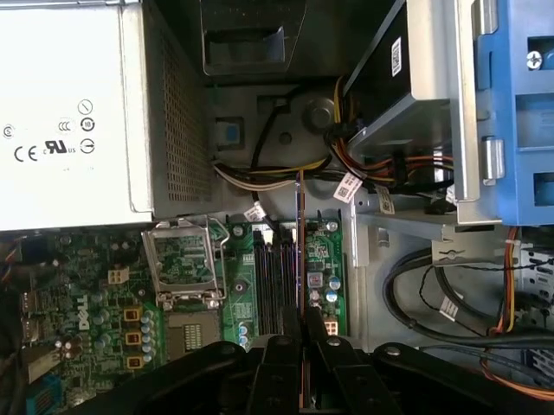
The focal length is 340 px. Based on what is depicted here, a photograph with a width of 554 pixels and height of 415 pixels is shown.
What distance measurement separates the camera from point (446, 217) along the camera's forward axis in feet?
0.49

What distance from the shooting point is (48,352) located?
254 mm

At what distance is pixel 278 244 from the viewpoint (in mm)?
257

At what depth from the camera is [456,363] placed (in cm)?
27.2

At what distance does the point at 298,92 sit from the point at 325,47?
0.08 meters

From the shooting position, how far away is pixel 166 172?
0.445ft

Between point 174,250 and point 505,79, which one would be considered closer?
point 505,79

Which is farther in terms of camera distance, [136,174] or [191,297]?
[191,297]

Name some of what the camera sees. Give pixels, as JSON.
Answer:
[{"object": "ram", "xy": [300, 251]}]

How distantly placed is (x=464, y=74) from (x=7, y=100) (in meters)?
0.16

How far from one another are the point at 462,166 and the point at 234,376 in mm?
99

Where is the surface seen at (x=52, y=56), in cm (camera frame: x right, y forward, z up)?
(-7.8, 11.7, 5.4)

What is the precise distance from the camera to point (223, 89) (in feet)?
0.89

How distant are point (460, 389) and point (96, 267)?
0.26 meters

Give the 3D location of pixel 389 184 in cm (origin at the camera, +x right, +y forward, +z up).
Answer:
(7.9, 24.1, 1.9)

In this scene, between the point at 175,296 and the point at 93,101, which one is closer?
the point at 93,101

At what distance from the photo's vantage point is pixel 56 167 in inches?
4.64

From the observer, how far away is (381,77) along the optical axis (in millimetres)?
151
